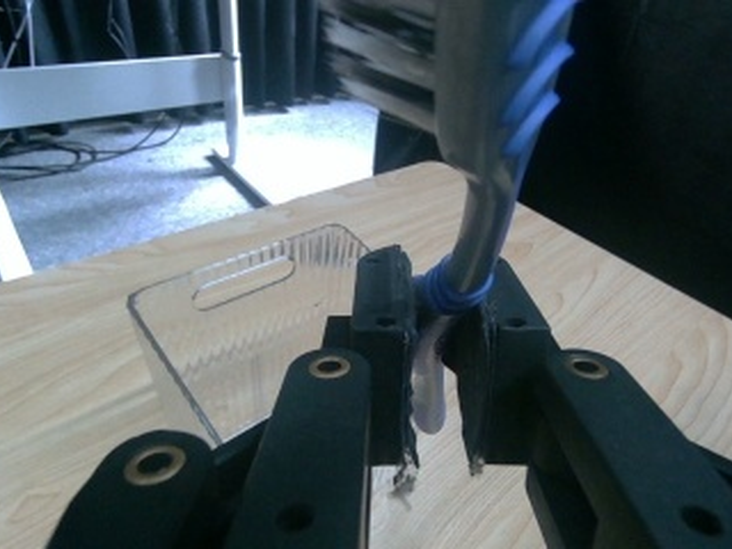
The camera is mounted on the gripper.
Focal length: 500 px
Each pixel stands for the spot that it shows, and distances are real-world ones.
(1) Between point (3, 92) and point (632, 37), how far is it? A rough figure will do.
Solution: 159 cm.
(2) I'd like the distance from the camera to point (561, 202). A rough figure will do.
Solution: 136 cm.
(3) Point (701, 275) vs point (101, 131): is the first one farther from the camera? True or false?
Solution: False.
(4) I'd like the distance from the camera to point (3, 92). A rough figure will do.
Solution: 133 cm.
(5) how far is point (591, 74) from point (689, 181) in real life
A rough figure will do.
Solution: 36 cm.
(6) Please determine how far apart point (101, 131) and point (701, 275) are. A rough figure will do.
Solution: 204 cm.
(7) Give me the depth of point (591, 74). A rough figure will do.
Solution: 122 cm.
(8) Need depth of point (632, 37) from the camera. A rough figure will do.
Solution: 112 cm.
